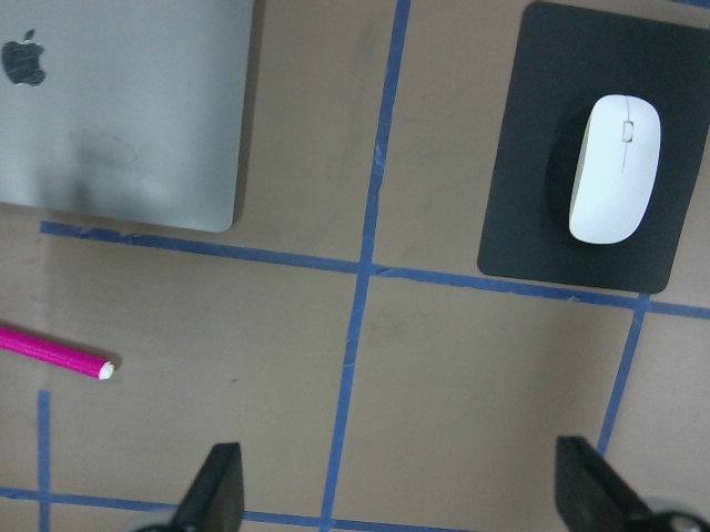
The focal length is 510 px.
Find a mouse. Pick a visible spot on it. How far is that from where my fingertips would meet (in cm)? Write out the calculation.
Where the fingertips would meet: pixel (396, 455), depth ≈ 16.0 cm
Mouse: pixel (617, 163), depth ≈ 38.3 cm
Ahead = object depth − fingertip depth = 38.3 − 16.0 = 22.3 cm
Right of the fingertips ≈ 18.0 cm
Down from the fingertips ≈ -13.4 cm
Total distance = √(ahead² + right² + down²) = √(22.3² + 18.0² + (-13.4)²) = 31.6 cm
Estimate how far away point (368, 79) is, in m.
0.381
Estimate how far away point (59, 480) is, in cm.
44.0
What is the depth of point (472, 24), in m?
0.377
